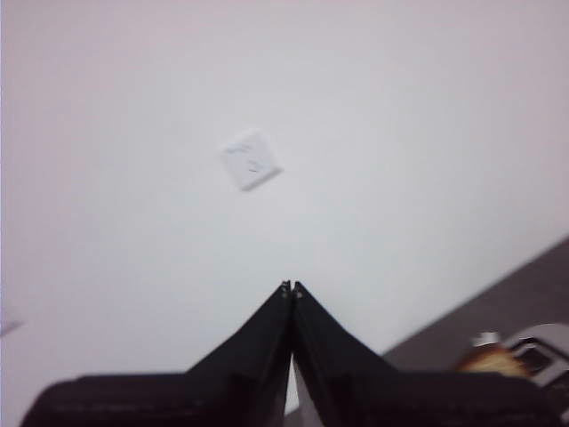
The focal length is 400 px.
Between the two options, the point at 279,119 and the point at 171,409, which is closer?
the point at 171,409

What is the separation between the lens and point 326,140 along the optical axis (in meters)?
0.812

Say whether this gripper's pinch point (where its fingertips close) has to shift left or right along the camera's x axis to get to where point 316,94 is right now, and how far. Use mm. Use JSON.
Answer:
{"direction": "right", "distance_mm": 49}

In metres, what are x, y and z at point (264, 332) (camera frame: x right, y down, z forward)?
(-0.006, 0.028, 0.095)

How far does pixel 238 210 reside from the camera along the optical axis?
2.647ft

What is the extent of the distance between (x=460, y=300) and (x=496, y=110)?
1.394ft

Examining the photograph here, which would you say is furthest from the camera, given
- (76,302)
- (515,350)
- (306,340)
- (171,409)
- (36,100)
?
(76,302)

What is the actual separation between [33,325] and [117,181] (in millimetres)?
326

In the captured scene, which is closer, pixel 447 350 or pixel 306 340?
pixel 306 340

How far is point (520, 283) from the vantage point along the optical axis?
0.890m

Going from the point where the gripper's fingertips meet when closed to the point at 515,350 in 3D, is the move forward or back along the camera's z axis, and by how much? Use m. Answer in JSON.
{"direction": "forward", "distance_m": 0.372}

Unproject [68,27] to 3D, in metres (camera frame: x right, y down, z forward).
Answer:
(-0.392, -0.329, 0.712)

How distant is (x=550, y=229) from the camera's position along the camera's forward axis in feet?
3.088

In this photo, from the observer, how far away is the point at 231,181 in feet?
2.614

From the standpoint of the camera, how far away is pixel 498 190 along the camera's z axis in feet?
2.944

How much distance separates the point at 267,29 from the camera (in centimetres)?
75.8

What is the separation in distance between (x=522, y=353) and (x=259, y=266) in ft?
1.603

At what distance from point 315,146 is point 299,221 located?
155 mm

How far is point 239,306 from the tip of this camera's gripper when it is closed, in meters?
0.732

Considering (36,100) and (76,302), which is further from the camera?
(76,302)

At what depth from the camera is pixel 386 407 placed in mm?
51

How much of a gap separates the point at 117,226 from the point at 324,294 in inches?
17.34

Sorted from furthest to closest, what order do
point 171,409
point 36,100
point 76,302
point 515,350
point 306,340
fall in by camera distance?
point 76,302, point 36,100, point 515,350, point 306,340, point 171,409

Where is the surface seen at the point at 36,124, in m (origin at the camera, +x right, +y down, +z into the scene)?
(-0.458, -0.160, 0.730)

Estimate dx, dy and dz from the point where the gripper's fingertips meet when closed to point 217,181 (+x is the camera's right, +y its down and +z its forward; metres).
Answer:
(-0.145, -0.092, 0.659)

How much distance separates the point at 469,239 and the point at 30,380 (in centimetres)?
95.9

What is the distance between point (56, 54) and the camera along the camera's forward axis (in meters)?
0.717
